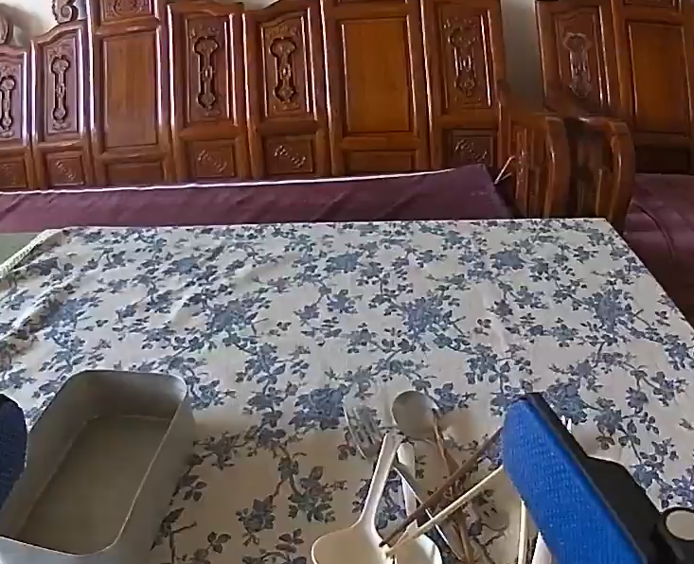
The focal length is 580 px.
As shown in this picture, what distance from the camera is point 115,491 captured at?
43.6 cm

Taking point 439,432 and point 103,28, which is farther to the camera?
point 103,28

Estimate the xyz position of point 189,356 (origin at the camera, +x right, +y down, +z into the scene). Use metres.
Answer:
(-0.171, 0.083, 0.621)

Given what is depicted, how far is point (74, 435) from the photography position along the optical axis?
48.8 centimetres

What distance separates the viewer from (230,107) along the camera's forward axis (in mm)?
1530

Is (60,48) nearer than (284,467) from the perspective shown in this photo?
No

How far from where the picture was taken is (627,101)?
4.652 feet

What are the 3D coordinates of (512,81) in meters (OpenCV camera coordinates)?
(0.478, -0.548, 1.526)

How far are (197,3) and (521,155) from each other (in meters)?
0.975

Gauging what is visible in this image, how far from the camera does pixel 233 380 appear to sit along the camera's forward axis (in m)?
0.578

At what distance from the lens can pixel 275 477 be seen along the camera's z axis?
1.510 feet

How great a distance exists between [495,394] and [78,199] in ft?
4.417

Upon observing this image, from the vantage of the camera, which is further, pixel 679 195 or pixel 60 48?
pixel 60 48

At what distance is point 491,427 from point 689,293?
0.713m

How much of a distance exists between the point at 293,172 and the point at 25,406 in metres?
1.132

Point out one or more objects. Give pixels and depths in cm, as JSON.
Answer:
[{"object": "tablecloth", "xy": [317, 311], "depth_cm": 69.6}, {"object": "metal spoon", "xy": [412, 412], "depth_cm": 50.9}, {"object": "empty rectangular metal tray", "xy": [79, 557], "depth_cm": 31.6}, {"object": "fork", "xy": [361, 424], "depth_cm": 51.8}]

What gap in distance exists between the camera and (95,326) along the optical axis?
676 millimetres

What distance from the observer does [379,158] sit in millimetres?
1526
